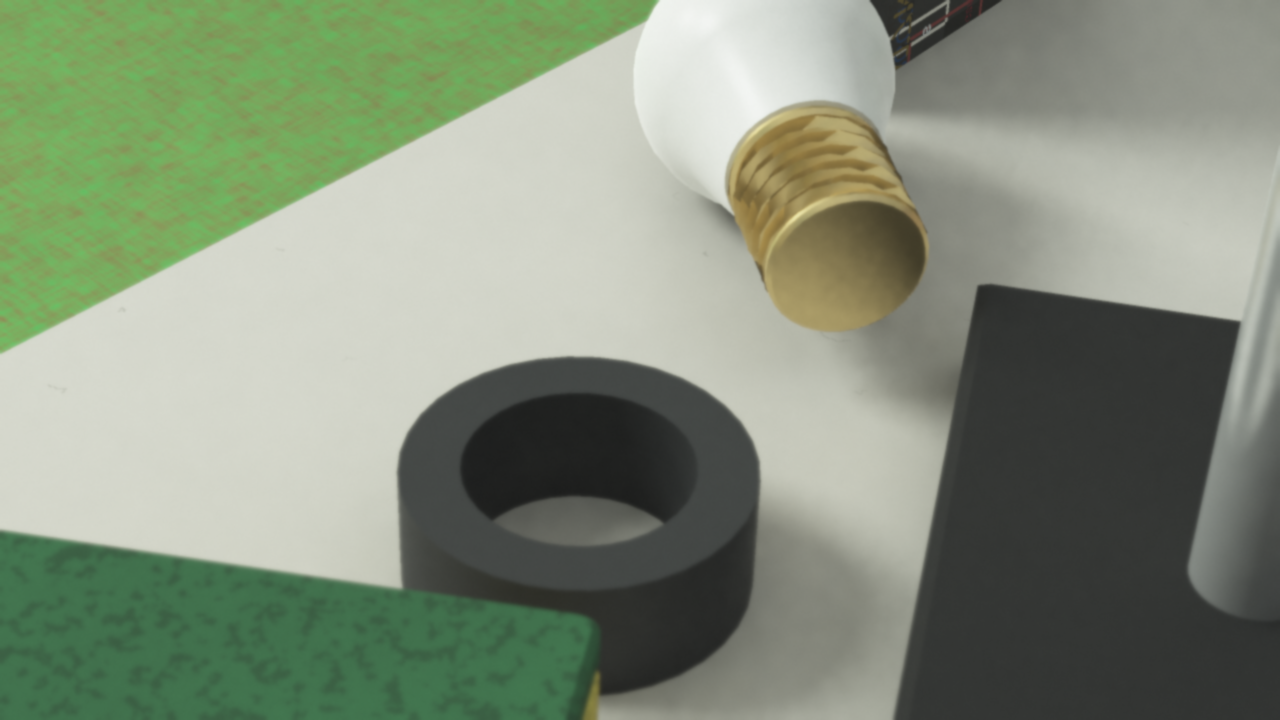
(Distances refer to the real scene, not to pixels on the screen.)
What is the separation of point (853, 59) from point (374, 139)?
4.517ft

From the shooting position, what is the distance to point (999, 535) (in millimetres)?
331

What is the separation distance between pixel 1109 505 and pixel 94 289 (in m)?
1.329

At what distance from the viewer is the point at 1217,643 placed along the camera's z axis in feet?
1.036

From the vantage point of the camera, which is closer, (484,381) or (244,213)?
(484,381)

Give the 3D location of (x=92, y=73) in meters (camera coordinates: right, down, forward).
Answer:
(-0.395, -0.207, 1.808)

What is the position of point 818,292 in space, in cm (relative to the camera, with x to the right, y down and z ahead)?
(2.7, -1.0, 37.2)

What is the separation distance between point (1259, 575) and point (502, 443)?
0.104m

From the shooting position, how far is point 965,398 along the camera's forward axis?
355 millimetres

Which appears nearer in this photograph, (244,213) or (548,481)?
(548,481)

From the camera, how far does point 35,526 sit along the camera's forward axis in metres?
0.352

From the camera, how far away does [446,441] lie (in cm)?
33.9

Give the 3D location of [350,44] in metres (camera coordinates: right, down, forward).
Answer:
(-0.214, -0.233, 1.850)

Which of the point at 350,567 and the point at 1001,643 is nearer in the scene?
the point at 1001,643

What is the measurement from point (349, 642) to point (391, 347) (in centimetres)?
11.1

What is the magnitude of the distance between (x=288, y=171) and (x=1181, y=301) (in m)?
1.356

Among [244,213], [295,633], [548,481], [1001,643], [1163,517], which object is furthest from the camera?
[244,213]

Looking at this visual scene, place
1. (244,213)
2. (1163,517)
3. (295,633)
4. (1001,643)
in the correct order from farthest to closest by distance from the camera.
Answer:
(244,213) > (1163,517) > (1001,643) > (295,633)

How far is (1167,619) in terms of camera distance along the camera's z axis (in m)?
0.319

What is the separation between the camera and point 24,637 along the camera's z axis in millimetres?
281

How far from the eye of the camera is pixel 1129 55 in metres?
0.464

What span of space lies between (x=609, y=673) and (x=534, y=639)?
45mm

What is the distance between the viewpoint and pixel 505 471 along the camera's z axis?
35.2 centimetres
